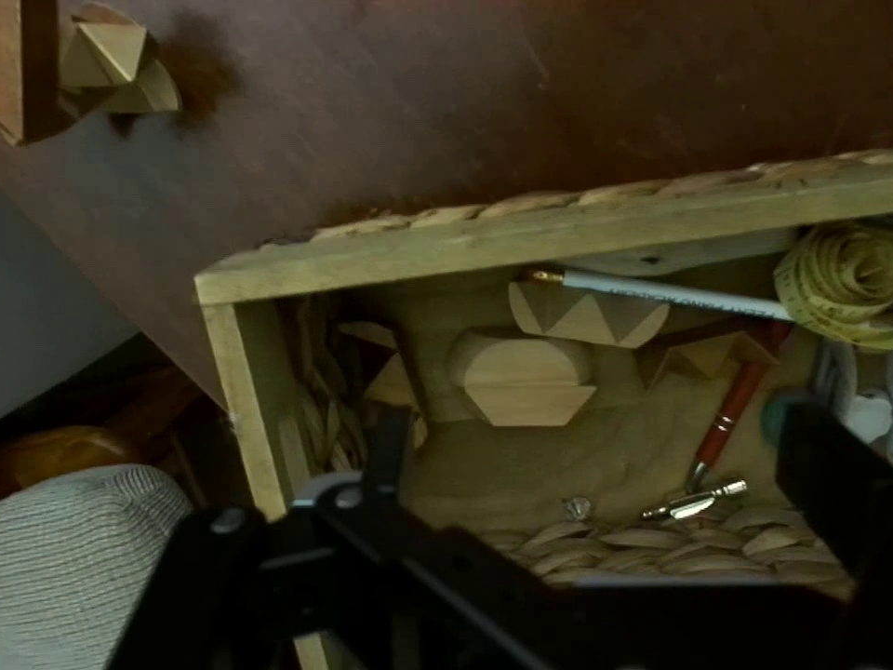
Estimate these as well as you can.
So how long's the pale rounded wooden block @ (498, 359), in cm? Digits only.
6.9
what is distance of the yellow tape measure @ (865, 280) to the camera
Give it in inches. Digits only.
10.9
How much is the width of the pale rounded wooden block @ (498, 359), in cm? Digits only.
2.5
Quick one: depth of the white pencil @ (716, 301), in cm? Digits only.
30.6
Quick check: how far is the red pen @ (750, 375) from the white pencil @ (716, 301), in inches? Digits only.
2.1
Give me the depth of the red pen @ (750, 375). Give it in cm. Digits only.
33.6
